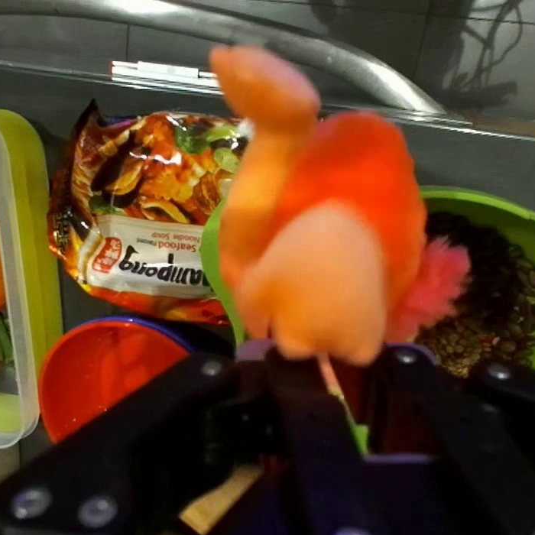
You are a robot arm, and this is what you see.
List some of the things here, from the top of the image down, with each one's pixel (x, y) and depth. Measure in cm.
- instant noodle packet: [132, 199]; 33.9 cm
- red bowl: [95, 365]; 41.2 cm

